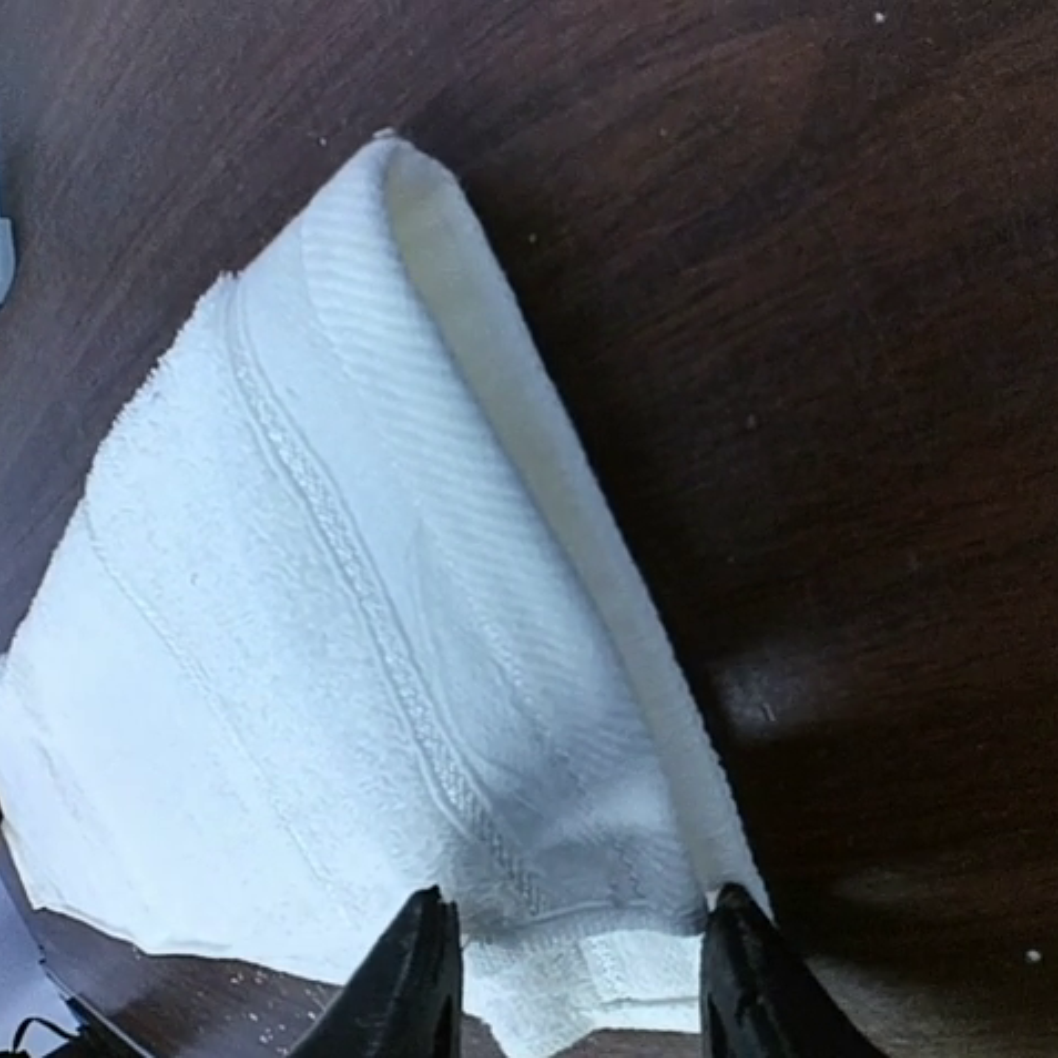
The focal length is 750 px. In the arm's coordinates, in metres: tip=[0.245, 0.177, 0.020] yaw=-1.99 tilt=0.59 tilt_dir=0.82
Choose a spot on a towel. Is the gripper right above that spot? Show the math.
Towel: pixel (342, 659)
Where the gripper would land: (580, 923)
Error right in the image ≈ -0.035 m
Error up in the image ≈ 0.034 m
Image right, in the arm's axes = (cos(yaw), sin(yaw)) = (cos(-1.99), sin(-1.99)) = (-0.407, -0.913)
Image up, in the arm's axes = (-sin(yaw), cos(yaw)) = (0.913, -0.407)
Move = error right · image right + error up · image up = -0.035 · (-0.407, -0.913) + 0.034 · (0.913, -0.407) = (0.045, 0.018) m
Target = tip + move = (0.245, 0.177) + (0.045, 0.018) = (0.290, 0.195) m
Distance to move = √(0.045² + 0.018²) = 0.048 m
Lined up (within 0.02 m)? 0.048 ≥ 0.02, so no
